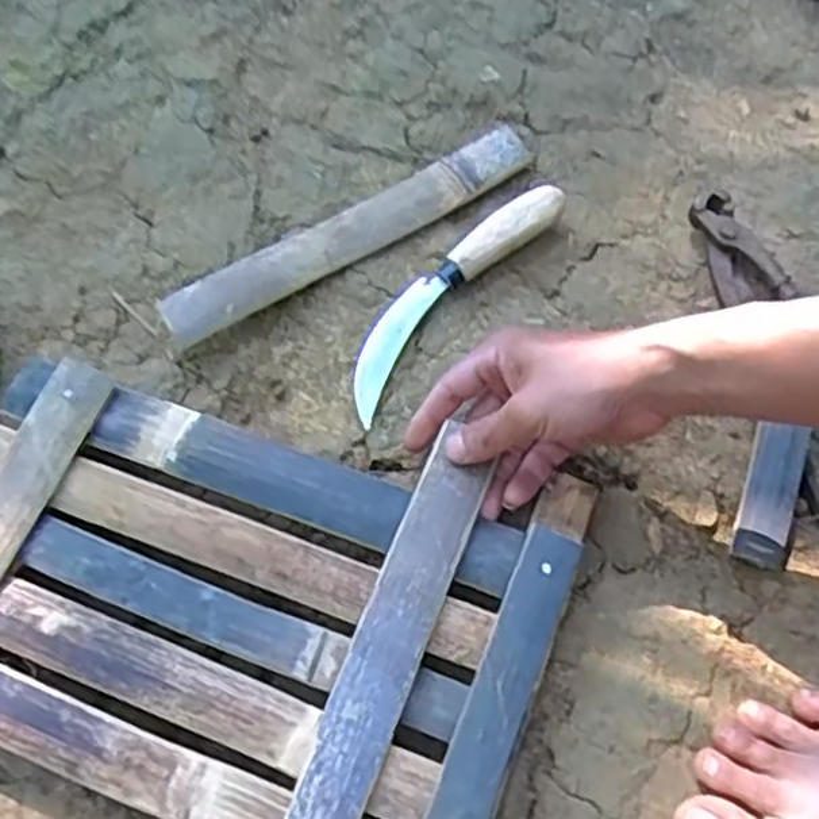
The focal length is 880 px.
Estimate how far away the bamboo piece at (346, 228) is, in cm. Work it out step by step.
Edges: (166, 326), (524, 144)
Actual size across the line of sight ≈ 27.1 cm
Size in pixels = √((524 - 166)² + (326 - 144)²) = 402 px
Depth = focal length × actual size / size in pixels = 880 × 27.1 / 402 = 59.3 cm
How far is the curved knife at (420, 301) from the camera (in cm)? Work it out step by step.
Edges: (553, 185), (355, 407)
Actual size across the line of sight ≈ 19.4 cm
Size in pixels = √((553 - 355)² + (407 - 185)²) = 297 px
Depth = focal length × actual size / size in pixels = 880 × 19.4 / 297 = 57.5 cm
